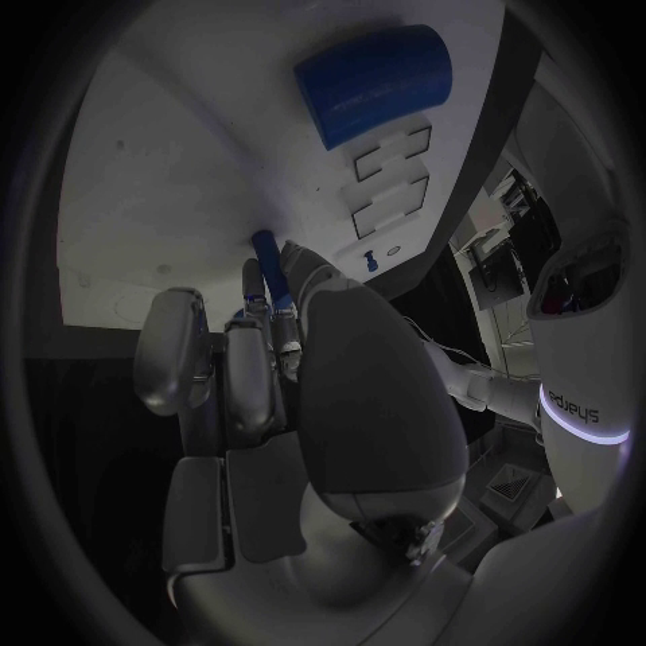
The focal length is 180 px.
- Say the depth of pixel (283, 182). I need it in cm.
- 10.0 cm
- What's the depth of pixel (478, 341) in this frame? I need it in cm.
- 112.5 cm
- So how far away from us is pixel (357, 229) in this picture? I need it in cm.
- 14.2 cm
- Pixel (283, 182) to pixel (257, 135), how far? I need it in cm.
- 3.3 cm
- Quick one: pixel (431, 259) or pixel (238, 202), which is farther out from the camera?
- pixel (431, 259)
